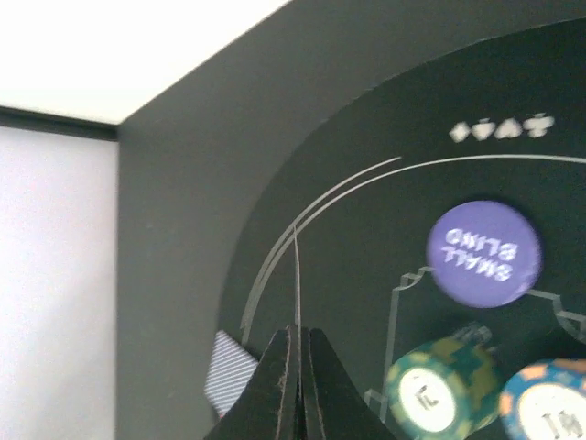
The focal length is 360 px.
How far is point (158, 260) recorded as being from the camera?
48.7 centimetres

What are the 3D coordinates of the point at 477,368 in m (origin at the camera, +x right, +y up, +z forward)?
(0.081, -0.063, 0.152)

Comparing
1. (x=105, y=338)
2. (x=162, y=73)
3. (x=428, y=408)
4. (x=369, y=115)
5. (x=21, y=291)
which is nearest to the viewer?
(x=428, y=408)

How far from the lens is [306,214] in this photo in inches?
10.03

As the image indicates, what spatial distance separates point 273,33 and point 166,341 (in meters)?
0.383

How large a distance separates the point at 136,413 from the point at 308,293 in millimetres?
468

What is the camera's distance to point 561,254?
139mm

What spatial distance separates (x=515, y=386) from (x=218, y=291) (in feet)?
0.879

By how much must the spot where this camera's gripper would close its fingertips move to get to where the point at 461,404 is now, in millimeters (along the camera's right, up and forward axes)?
(69, -43, 52)

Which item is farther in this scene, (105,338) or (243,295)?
(105,338)

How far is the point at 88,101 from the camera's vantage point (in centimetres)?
53.9

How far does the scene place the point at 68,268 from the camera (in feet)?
2.185

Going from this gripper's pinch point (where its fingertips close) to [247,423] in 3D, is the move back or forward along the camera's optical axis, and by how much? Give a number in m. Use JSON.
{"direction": "back", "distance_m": 0.044}

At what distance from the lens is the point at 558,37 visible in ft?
0.463

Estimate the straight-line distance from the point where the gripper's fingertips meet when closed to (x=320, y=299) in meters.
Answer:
0.149

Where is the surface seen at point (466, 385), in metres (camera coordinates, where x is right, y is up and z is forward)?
(0.074, -0.068, 0.148)

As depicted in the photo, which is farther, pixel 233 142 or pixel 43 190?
pixel 43 190

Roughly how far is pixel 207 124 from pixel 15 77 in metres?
0.278

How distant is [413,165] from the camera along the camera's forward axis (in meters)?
0.190

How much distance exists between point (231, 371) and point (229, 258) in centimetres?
10.0

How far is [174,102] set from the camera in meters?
0.447

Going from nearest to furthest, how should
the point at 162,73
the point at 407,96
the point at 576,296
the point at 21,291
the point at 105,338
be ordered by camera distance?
1. the point at 576,296
2. the point at 407,96
3. the point at 162,73
4. the point at 21,291
5. the point at 105,338

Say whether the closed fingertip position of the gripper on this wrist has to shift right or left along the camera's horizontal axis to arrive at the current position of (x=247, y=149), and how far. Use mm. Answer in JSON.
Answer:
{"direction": "left", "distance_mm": 39}

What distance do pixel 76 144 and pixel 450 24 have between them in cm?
68.7

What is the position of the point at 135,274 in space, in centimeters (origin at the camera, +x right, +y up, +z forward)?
(-24.6, -8.5, 56.8)

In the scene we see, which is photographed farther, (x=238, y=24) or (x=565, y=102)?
(x=238, y=24)

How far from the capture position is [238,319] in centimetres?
32.4
